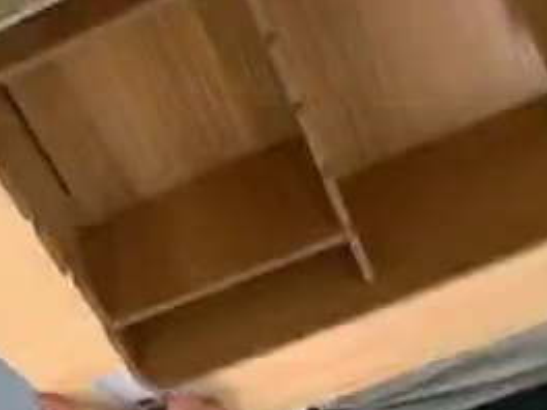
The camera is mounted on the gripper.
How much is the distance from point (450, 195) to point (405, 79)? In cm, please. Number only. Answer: 4.7
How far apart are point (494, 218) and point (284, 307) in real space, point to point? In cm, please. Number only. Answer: 8.4
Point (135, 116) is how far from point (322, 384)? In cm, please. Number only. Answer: 40.7
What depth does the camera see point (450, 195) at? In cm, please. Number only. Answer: 34.9
